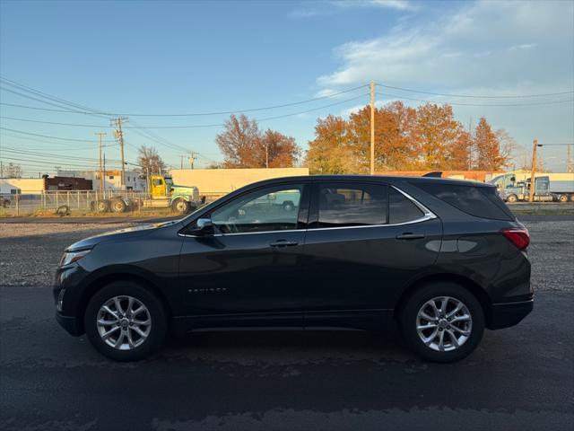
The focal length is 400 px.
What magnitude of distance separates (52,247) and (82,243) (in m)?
9.25

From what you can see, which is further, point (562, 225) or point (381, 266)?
point (562, 225)

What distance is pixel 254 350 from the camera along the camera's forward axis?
4172 mm

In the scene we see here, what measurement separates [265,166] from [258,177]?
2493 centimetres

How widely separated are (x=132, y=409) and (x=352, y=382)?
5.92 feet

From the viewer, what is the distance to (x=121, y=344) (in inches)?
153

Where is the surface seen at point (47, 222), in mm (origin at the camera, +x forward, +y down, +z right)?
(21844, 367, -13043)

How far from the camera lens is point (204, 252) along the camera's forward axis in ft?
12.3

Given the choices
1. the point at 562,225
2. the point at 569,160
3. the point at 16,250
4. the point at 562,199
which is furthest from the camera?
the point at 569,160

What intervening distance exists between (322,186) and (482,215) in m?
1.58

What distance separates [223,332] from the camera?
185 inches

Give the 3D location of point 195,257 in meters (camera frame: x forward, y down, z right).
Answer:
(3.75, 0.39, -0.86)

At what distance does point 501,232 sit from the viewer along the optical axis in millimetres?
3799

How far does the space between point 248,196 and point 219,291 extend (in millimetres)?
964

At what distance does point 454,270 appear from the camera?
374 centimetres

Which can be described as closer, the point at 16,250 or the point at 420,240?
the point at 420,240

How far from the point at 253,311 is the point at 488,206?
2.51 meters

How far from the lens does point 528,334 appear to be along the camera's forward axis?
4.54m

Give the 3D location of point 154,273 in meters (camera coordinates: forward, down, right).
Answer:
(3.74, 0.54, -1.24)

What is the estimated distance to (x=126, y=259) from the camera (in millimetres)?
3736

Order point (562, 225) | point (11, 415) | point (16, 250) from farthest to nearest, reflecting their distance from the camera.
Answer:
1. point (562, 225)
2. point (16, 250)
3. point (11, 415)

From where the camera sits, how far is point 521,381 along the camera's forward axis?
3.46 m

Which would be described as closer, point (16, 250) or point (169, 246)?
point (169, 246)
